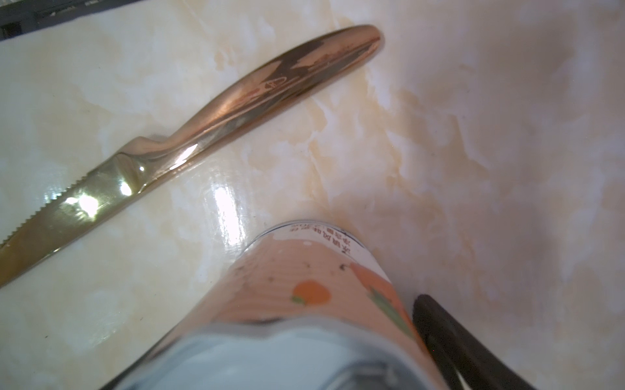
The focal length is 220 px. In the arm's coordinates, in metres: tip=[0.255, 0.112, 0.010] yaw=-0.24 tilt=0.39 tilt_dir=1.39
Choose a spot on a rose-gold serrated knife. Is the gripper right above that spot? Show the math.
Rose-gold serrated knife: at (146, 161)
Going straight down, the gripper lands at: (314, 304)
Error right in the picture ≈ -0.069 m
Error up in the picture ≈ 0.060 m
Picture right, in the arm's axes = (cos(yaw), sin(yaw)) = (cos(-0.24), sin(-0.24)) = (0.971, -0.238)
Picture up, in the arm's axes = (-sin(yaw), cos(yaw)) = (0.238, 0.971)
Move = error right · picture right + error up · picture up = -0.069 · (0.971, -0.238) + 0.060 · (0.238, 0.971) = (-0.053, 0.075) m
New position = tip + move = (0.255, 0.112) + (-0.053, 0.075) = (0.202, 0.187) m
Distance to move = √((-0.053)² + 0.075²) = 0.092 m
Lined up (within 0.02 m)? 0.092 ≥ 0.02, so no
